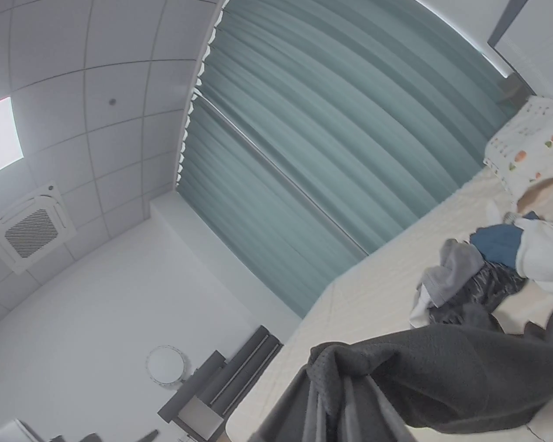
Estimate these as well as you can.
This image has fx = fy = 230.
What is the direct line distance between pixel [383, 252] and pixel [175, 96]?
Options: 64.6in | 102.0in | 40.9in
102.0in
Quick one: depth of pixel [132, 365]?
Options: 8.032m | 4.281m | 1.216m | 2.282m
2.282m
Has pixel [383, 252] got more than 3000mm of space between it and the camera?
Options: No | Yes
No
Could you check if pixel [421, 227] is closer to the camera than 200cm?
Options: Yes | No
Yes
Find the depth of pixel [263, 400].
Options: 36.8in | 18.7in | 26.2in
36.8in
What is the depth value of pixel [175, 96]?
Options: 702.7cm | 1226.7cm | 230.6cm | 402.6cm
230.6cm
